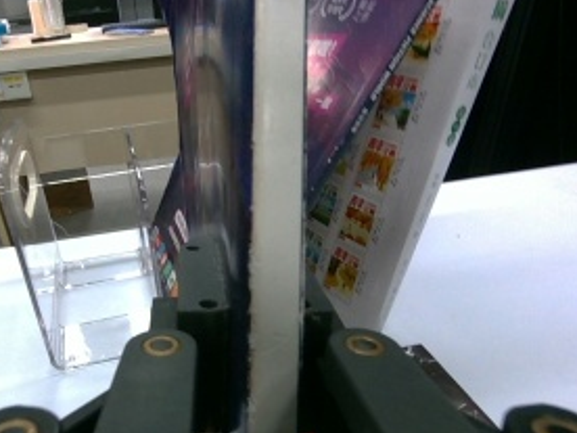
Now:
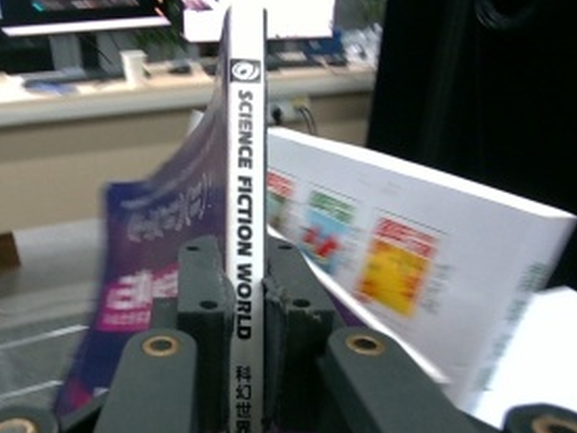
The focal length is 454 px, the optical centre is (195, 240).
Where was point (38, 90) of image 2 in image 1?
[116, 34]
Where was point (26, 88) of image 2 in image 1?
[105, 33]
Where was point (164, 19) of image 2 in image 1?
out of view
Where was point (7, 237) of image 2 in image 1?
[82, 182]
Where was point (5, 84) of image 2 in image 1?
[84, 31]
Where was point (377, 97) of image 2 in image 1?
hidden
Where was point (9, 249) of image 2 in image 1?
[84, 192]
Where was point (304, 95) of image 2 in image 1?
hidden
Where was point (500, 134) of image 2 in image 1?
out of view
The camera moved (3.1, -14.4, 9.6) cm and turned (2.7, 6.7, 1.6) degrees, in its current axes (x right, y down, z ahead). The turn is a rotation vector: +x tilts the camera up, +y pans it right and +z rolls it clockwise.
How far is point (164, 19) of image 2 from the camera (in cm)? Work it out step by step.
In image 1: out of view, so can't triangulate
Depth ≈ 169.0 cm
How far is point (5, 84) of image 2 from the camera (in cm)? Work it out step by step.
In image 1: (84, 31)
Lens distortion: small
Corrected for the turn = (84, 31) rotated by (-2.7, -6.7, -1.6) degrees = (23, 53)
Parallax in y = 53 - 84 = -31 px
Pixels from centre = 53 - 240 = -187 px
Depth = (focal length * move down - pixels from centre * move ahead) / parallax = (454 * (-14.4) - (-187) * 9.6) / (-31) = (-6537.6 - (-1795.2)) / (-31) = -4742.4 / (-31) = 153.0 cm
